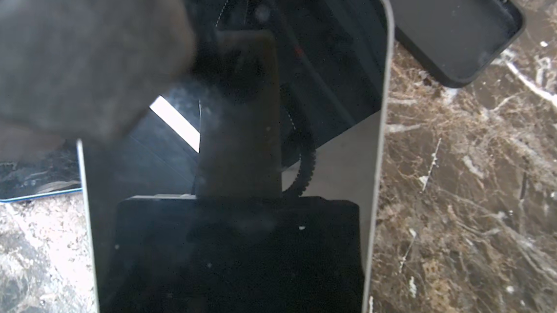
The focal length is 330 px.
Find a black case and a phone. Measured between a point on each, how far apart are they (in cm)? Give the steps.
Black case: at (458, 19), depth ~ 22.4 cm
Phone: at (230, 198), depth ~ 7.8 cm
Offset in the image plane ~ 18.4 cm
Depth offset = 22.4 - 7.8 = 14.6 cm
Straight-line distance = sqrt(offset in the image plane**2 + depth offset**2) = sqrt(18.4**2 + 14.6**2) = 23.5 cm
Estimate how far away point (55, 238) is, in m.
0.195
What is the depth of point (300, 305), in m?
0.083
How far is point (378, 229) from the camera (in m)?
0.196
